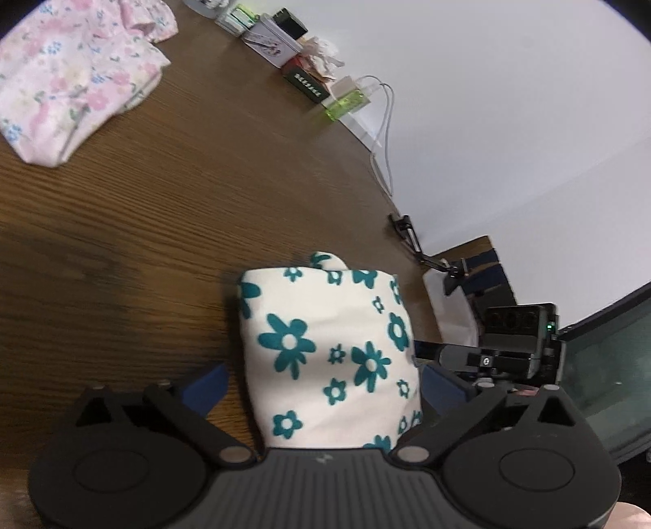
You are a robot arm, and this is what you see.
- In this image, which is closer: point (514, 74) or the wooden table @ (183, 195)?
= wooden table @ (183, 195)
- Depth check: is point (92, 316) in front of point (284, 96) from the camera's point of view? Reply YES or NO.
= YES
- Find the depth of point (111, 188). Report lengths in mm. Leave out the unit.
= 128
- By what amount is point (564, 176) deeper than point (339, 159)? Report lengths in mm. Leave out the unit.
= 455
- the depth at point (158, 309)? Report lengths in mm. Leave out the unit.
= 132
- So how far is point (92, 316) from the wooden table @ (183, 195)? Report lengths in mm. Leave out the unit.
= 102
